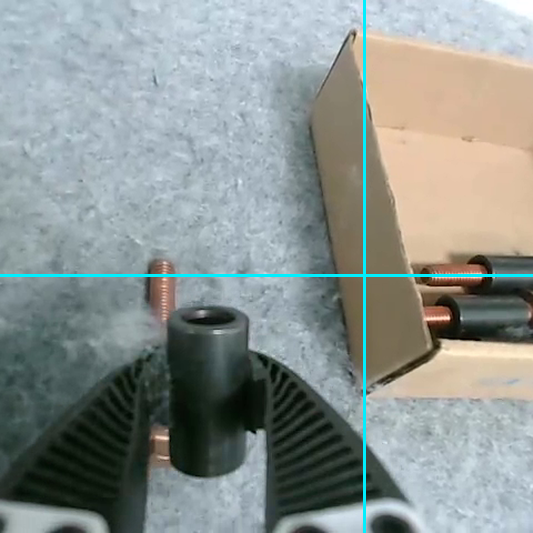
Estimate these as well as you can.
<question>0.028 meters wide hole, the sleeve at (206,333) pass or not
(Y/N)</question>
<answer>Y</answer>
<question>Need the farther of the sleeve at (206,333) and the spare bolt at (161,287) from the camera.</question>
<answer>the spare bolt</answer>
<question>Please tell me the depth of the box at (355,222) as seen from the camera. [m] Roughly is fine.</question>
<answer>0.20 meters</answer>
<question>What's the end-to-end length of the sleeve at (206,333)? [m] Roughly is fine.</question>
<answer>0.04 meters</answer>
